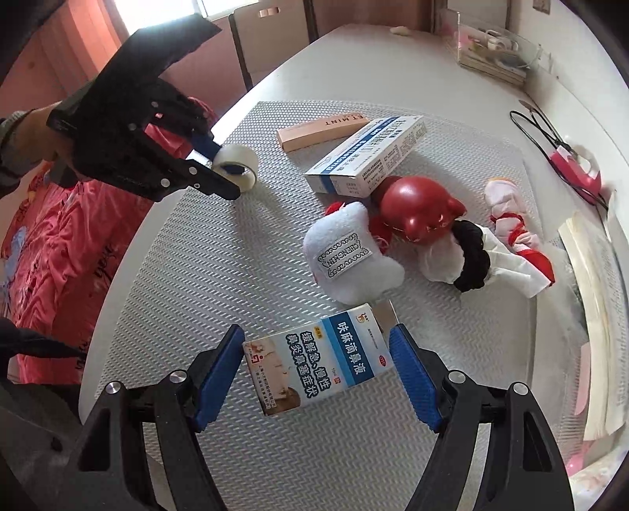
**Question:** I'm checking: the spot at pixel [466, 263] further than 50 mm from the camera? Reply YES or NO.
**Answer:** YES.

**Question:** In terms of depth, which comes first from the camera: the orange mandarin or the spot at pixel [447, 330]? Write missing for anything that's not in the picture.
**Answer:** missing

**Question:** Point to the tape, then give the depth in millimetres. Write missing for anything that's not in the picture.
**Answer:** [241, 159], 173 mm

**Question:** ok so the spot at pixel [282, 384] and the spot at pixel [362, 68], which one is further away from the camera in this shot
**Answer:** spot at pixel [362, 68]

